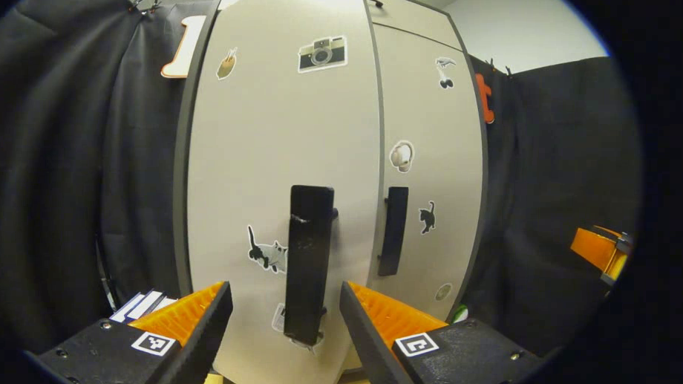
How far from the camera would you say pixel (94,178) is?
(a) 21.1 centimeters
(b) 71.6 centimeters
(c) 38.8 centimeters
(d) 131.9 centimeters
-> (c)
Camera-wise, pixel (209,76) or pixel (174,282), which is closer?
(a) pixel (209,76)
(b) pixel (174,282)
-> (a)
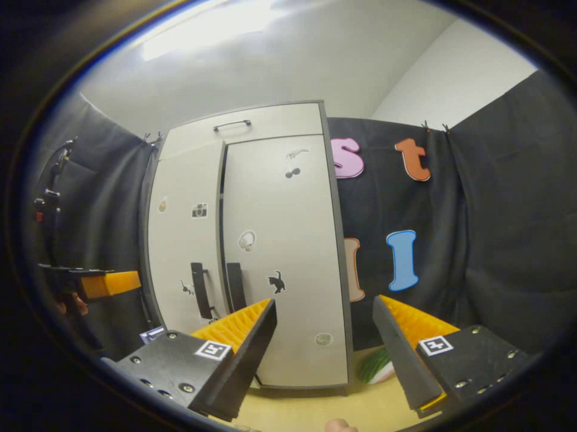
How far from the camera would you say pixel (440,200) is?
(a) 24.1 centimeters
(b) 75.7 centimeters
(c) 13.6 centimeters
(d) 42.8 centimeters
-> (b)
Camera-wise, pixel (431,202) or pixel (202,200), which is closer?
(a) pixel (431,202)
(b) pixel (202,200)
-> (b)
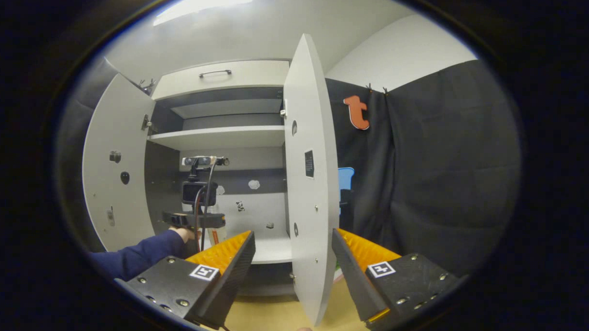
How far from the camera would you say pixel (161,168) is?
(a) 93.0 centimeters
(b) 43.3 centimeters
(c) 199.8 centimeters
-> (b)
Camera-wise, pixel (249,111) or pixel (317,147), which is closer?
(a) pixel (249,111)
(b) pixel (317,147)
-> (b)
